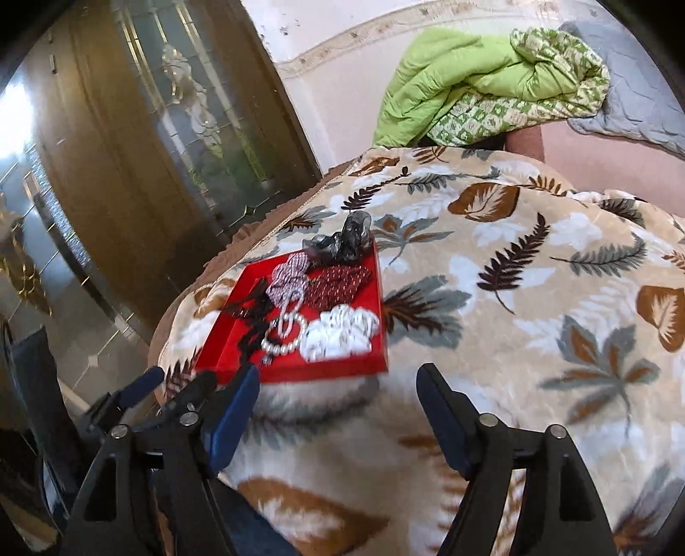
Measured from the camera, the farther of point x=312, y=225 and point x=538, y=316 is point x=312, y=225.
The depth gap between point x=155, y=334 and the farther point x=388, y=107 is 16.8 cm.
The camera depth at point x=524, y=305 is 25.1 cm.
The distance separating point x=388, y=107 and point x=343, y=421 is roughly 81.0 cm.
The z-distance from the camera to point x=343, y=421 is 22.2 cm.
As the crow flies, point x=538, y=316 to point x=155, y=334 is 66.6 cm.
In camera coordinates, point x=546, y=385 has a depth of 17.7 cm.
